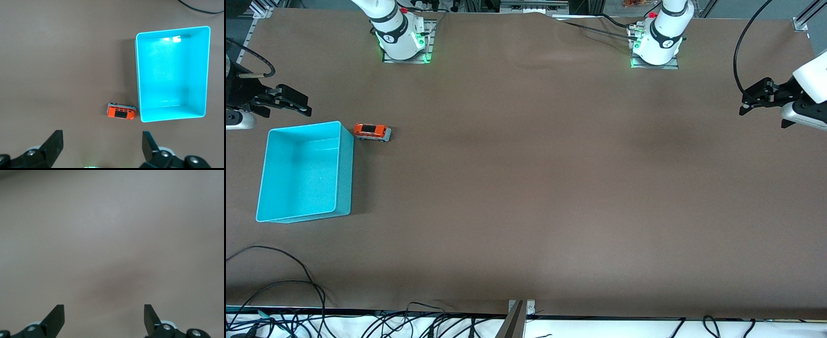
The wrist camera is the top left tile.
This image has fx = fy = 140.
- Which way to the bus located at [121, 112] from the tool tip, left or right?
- right
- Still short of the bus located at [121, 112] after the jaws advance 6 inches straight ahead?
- yes
